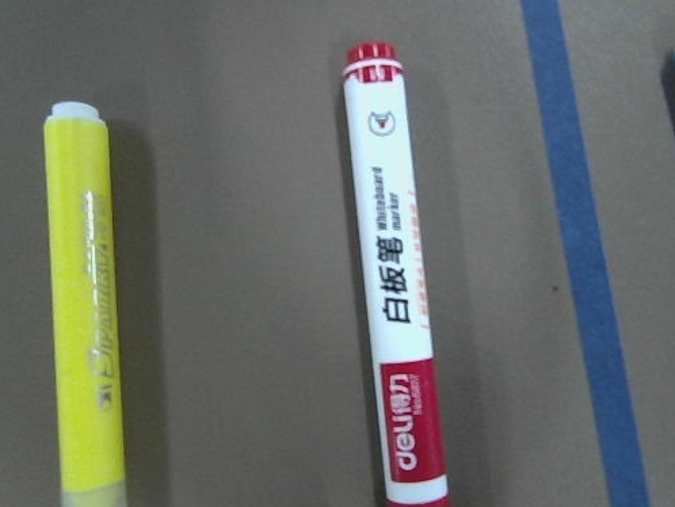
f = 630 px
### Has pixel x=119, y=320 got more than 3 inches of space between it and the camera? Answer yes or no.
Yes.

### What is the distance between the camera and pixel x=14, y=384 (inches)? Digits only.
6.8

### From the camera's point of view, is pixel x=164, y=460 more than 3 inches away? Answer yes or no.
Yes.

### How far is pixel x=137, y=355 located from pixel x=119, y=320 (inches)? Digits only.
0.4

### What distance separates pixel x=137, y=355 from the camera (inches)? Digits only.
6.7

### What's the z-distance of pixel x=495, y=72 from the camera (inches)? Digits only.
6.6

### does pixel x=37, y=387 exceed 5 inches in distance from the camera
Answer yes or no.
Yes.

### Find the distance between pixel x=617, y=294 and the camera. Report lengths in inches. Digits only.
6.3

